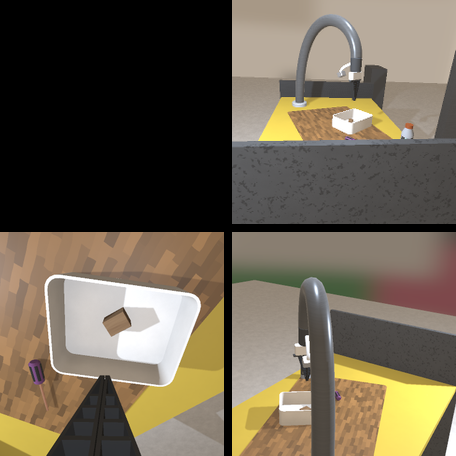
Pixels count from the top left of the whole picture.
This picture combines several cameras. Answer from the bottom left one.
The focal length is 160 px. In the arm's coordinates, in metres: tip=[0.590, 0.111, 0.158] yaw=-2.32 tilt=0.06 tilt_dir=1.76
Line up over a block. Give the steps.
Block: pixel (117, 322)
Where the gripper would land: (113, 332)
Offset right in the image ≈ 0.006 m
Offset up in the image ≈ 0.015 m
Image right, in the arm's axes = (cos(yaw), sin(yaw)) = (cos(-2.32), sin(-2.32)) = (-0.681, -0.732)
Image up, in the arm's axes = (-sin(yaw), cos(yaw)) = (0.732, -0.681)
Move = offset right * image right + offset up * image up = 0.006 * (-0.681, -0.732) + 0.015 * (0.732, -0.681) = (0.007, -0.015) m
New position = tip + move = (0.590, 0.111) + (0.007, -0.015) = (0.597, 0.096) m
Distance to move = sqrt(0.007^2 + (-0.015)^2) = 0.017 m
Lined up before the move (within 0.02 m)? 0.017 < 0.02, so yes
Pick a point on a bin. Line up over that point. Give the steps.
Bin: pixel (129, 349)
Where the gripper would land: (113, 332)
Offset right in the image ≈ 0.025 m
Offset up in the image ≈ -0.041 m
Image right, in the arm's axes = (cos(yaw), sin(yaw)) = (cos(-2.32), sin(-2.32)) = (-0.681, -0.732)
Image up, in the arm's axes = (-sin(yaw), cos(yaw)) = (0.732, -0.681)
Move = offset right * image right + offset up * image up = 0.025 * (-0.681, -0.732) + (-0.041) * (0.732, -0.681) = (-0.047, 0.010) m
New position = tip + move = (0.590, 0.111) + (-0.047, 0.010) = (0.543, 0.121) m
Distance to move = sqrt((-0.047)^2 + 0.010^2) = 0.048 m
Lined up before the move (within 0.02 m)? 0.048 >= 0.02, so no
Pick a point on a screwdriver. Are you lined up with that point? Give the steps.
Screwdriver: pixel (38, 376)
Where the gripper would land: (113, 332)
Offset right in the image ≈ -0.136 m
Offset up in the image ≈ -0.091 m
Image right, in the arm's axes = (cos(yaw), sin(yaw)) = (cos(-2.32), sin(-2.32)) = (-0.681, -0.732)
Image up, in the arm's axes = (-sin(yaw), cos(yaw)) = (0.732, -0.681)
Move = offset right * image right + offset up * image up = -0.136 * (-0.681, -0.732) + (-0.091) * (0.732, -0.681) = (0.026, 0.162) m
New position = tip + move = (0.590, 0.111) + (0.026, 0.162) = (0.616, 0.273) m
Distance to move = sqrt(0.026^2 + 0.162^2) = 0.164 m
Lined up (within 0.02 m)? 0.164 >= 0.02, so no
